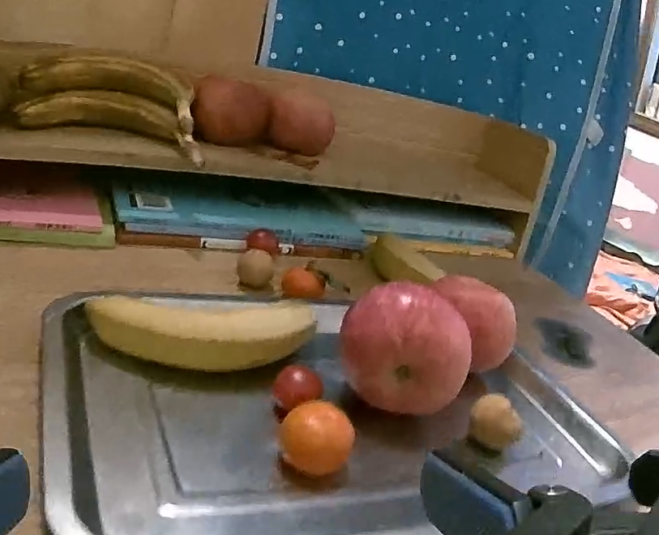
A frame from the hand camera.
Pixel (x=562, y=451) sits 32.0 cm from the camera.
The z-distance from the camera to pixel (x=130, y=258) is 41.7 cm.
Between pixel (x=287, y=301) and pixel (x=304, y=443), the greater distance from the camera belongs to pixel (x=287, y=301).
